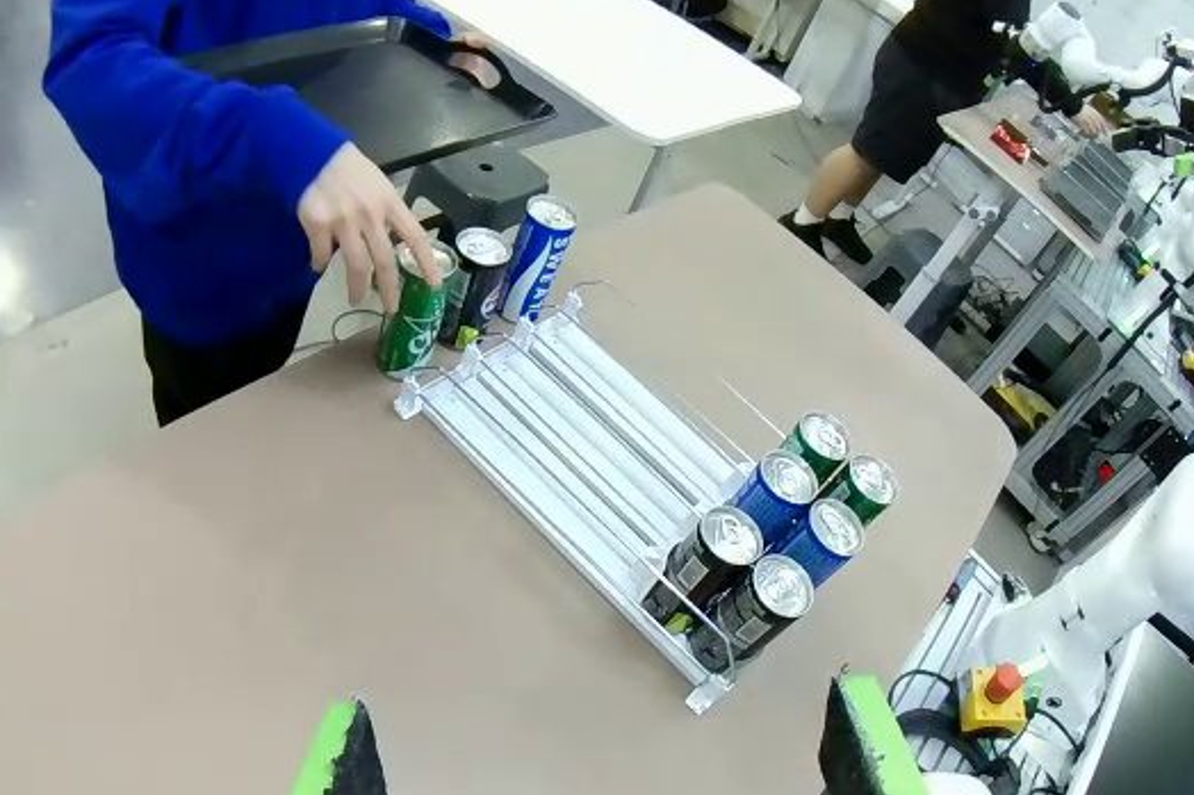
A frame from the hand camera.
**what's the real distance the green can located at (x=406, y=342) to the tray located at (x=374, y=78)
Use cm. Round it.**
About 33cm.

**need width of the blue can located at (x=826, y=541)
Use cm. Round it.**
I'd put it at 6cm.

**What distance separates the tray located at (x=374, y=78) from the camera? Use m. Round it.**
It's roughly 0.80m from the lens.

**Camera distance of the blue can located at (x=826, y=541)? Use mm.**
It's roughly 608mm from the lens.

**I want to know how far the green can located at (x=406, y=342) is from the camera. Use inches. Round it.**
Approximately 28in.

